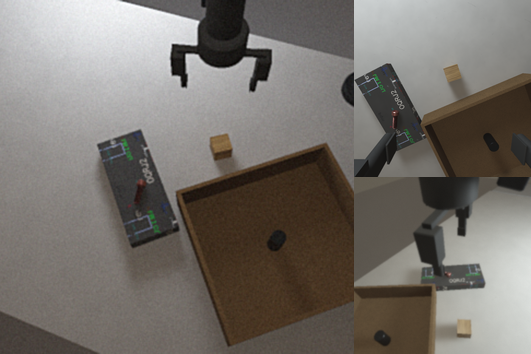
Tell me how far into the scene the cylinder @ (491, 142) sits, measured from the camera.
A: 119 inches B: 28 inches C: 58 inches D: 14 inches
D: 14 inches
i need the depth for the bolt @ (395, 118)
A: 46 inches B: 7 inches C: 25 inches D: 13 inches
D: 13 inches
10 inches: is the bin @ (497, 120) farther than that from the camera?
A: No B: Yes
B: Yes
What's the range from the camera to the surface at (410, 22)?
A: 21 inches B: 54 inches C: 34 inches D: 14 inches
D: 14 inches
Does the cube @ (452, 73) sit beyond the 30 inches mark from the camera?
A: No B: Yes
A: No
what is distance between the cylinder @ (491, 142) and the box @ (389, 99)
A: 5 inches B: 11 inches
B: 11 inches
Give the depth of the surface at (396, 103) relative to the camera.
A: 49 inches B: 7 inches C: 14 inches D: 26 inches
C: 14 inches
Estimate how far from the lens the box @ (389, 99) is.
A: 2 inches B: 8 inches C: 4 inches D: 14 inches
D: 14 inches
